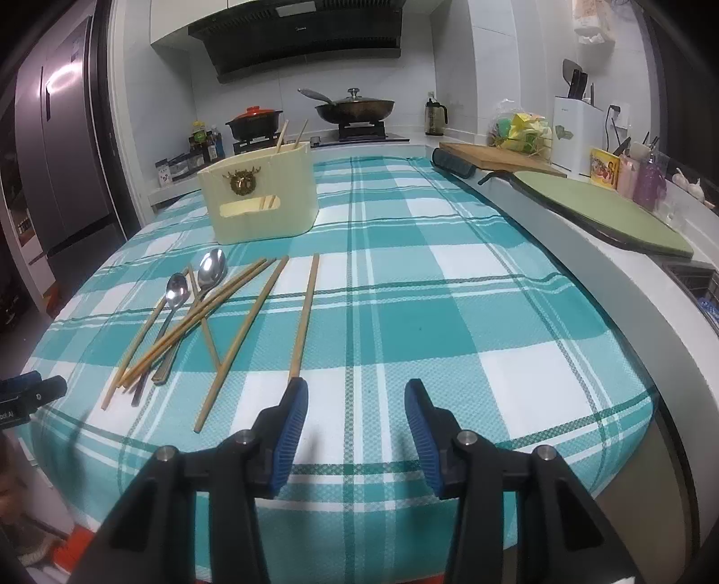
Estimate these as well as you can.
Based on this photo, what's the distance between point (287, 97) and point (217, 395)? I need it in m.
About 1.434 m.
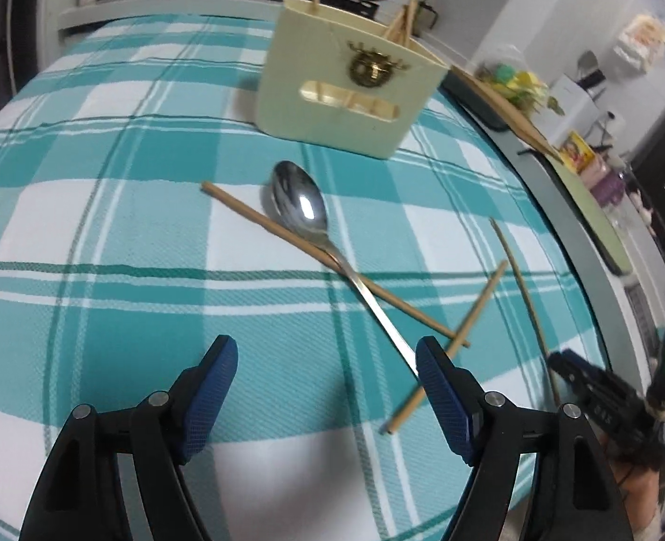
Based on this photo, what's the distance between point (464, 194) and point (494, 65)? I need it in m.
About 0.793 m.
